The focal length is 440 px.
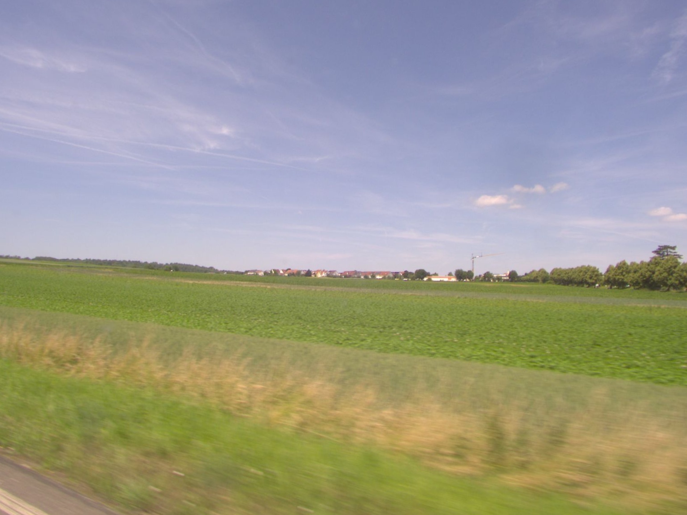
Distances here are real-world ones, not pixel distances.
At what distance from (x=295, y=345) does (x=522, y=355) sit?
8474 mm

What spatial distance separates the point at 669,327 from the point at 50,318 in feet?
120

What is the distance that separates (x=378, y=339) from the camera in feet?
64.7

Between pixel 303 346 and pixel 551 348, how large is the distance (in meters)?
10.7

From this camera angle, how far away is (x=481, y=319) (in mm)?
31446

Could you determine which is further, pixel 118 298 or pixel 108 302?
pixel 118 298

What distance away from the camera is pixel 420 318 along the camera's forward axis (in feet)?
101

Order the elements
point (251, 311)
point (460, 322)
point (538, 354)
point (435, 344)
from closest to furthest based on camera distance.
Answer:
point (538, 354)
point (435, 344)
point (460, 322)
point (251, 311)

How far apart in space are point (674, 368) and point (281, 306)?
27.2 metres

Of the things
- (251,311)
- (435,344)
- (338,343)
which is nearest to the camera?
(435,344)

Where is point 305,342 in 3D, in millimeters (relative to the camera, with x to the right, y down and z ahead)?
(-1581, 3394, 18322)

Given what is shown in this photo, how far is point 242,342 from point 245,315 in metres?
13.8

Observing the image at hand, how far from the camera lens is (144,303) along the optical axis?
3666 centimetres

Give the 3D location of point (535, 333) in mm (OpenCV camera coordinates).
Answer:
(9846, 3743, 22983)

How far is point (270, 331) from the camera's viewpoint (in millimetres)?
20756

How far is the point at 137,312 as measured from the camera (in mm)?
27642

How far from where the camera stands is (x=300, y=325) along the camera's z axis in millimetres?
22741

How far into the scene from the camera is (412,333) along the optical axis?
72.3 ft

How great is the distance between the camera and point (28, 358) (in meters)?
7.39

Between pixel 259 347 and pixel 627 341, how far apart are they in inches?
723

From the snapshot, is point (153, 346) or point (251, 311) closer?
point (153, 346)

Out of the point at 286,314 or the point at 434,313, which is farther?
the point at 434,313

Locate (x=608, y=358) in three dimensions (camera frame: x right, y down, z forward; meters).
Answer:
(9.93, 3.64, 16.82)
